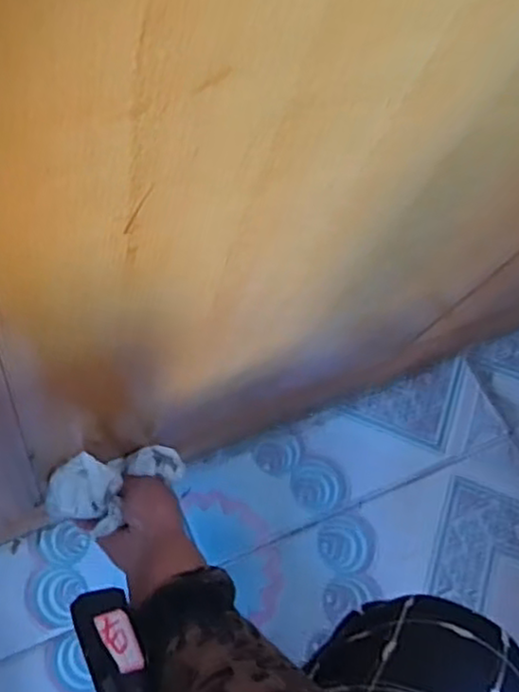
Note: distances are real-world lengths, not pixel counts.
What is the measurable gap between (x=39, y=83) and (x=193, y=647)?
35.1 cm

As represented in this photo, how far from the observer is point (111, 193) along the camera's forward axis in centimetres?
22.0

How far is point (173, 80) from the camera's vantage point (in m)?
0.186

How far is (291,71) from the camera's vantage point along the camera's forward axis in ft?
0.686

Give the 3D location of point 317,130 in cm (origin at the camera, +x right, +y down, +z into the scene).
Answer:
(1.8, -7.3, 24.9)

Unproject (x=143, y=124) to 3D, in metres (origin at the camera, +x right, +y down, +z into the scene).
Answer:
(-0.033, -0.062, 0.196)

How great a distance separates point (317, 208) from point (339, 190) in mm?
12

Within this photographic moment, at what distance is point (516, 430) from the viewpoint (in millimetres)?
912

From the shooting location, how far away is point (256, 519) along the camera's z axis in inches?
31.91

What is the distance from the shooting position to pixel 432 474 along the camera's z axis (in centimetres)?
86.7

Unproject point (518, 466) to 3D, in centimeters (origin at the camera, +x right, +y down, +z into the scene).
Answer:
(29.2, 14.0, 89.9)

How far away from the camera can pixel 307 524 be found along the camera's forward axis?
818 mm

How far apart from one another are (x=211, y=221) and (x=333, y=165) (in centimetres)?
5.1

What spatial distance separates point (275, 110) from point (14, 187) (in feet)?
0.277

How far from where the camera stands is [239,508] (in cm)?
81.0

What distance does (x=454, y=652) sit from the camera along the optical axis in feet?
1.354

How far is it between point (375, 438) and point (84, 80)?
73.4cm

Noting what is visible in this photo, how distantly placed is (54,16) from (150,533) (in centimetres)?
42.2
